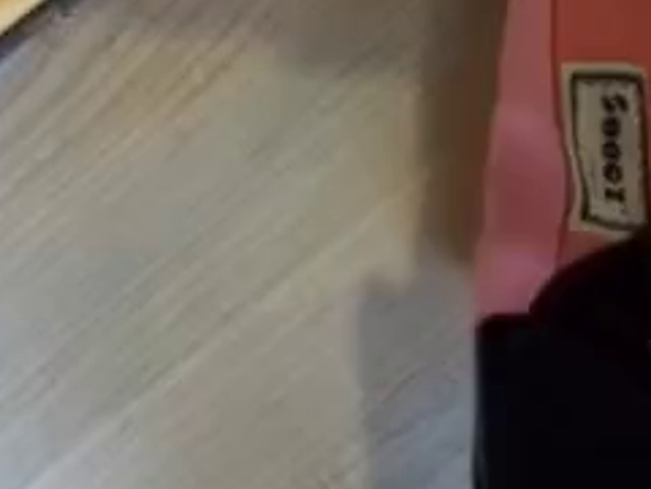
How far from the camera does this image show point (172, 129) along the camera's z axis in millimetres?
236

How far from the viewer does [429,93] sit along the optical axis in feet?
0.774

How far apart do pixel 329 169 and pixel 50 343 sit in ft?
0.252

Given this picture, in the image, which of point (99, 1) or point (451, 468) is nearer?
point (99, 1)

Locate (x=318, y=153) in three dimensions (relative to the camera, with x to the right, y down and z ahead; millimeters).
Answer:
(-1, -22, 237)

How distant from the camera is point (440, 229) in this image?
0.241 metres

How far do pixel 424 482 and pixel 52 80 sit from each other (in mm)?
132

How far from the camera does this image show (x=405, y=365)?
0.246m

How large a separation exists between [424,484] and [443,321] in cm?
4.3

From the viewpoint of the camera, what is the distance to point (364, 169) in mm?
238

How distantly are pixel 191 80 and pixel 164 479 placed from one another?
97mm

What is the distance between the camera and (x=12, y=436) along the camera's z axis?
0.246 meters

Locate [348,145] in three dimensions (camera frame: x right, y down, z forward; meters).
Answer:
(0.006, -0.024, 0.237)

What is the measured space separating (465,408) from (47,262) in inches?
4.19

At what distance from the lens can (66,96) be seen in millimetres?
234

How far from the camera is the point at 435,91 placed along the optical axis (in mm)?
236

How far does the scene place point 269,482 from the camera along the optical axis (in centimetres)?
25.0

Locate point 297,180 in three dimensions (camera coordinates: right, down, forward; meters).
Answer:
(-0.006, -0.015, 0.238)
